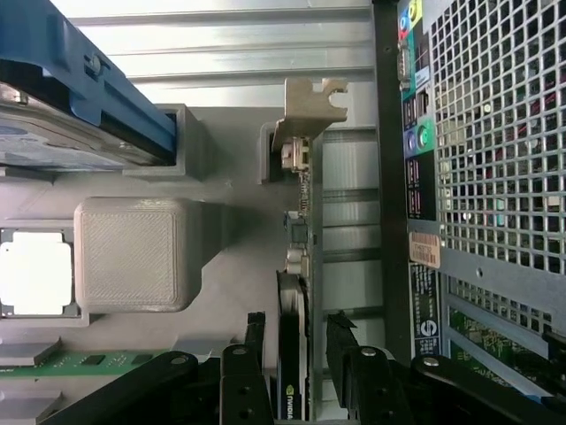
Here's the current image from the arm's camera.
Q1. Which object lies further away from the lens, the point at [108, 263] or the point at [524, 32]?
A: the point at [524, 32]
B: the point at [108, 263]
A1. A: the point at [524, 32]

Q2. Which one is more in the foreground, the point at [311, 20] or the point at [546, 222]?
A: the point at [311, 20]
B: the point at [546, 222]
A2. B: the point at [546, 222]

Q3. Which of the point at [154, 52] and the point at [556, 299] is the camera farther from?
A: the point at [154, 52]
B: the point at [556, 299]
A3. A: the point at [154, 52]

